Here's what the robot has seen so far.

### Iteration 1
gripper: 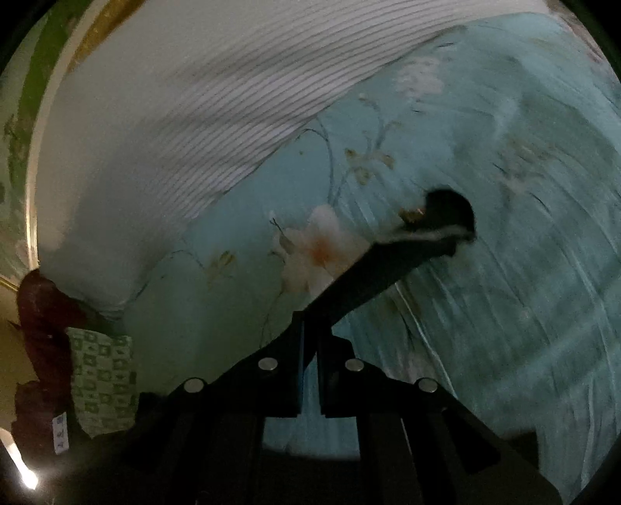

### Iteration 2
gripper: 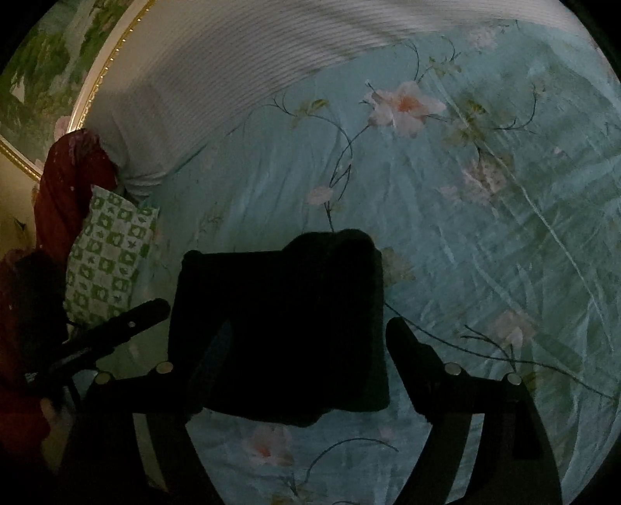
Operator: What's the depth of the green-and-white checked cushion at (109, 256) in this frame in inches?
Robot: ~16.3 inches.
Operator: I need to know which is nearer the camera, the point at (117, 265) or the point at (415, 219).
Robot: The point at (415, 219).
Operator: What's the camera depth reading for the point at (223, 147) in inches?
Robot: ~16.4 inches.
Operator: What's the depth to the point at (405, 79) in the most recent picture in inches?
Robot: ~9.4 inches.
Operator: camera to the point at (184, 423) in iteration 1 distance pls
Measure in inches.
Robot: ~2.0 inches.
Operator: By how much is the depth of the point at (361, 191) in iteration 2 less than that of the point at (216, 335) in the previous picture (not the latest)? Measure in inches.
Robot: 3.0 inches.
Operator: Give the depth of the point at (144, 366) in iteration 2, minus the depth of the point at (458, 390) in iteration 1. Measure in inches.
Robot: 8.8 inches.
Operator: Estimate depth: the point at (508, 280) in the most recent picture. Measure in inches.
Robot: ~5.3 inches.
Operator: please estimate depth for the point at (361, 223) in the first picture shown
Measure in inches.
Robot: ~8.4 inches.
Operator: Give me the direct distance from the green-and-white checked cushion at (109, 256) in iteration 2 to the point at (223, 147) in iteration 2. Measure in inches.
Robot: ~14.5 inches.
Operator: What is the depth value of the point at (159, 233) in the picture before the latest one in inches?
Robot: ~14.4 inches.
